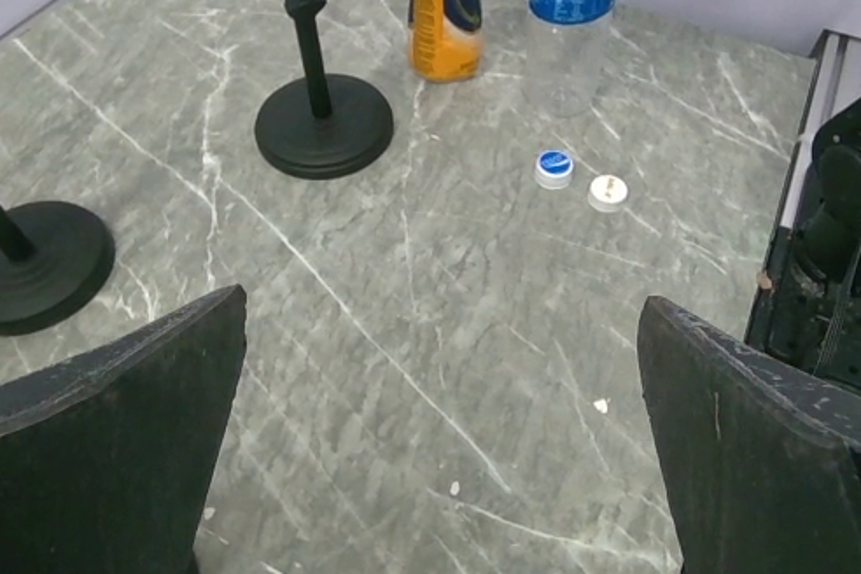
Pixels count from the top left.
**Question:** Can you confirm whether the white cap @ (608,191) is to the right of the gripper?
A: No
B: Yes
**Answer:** B

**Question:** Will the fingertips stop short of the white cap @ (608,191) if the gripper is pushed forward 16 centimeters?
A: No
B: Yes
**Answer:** B

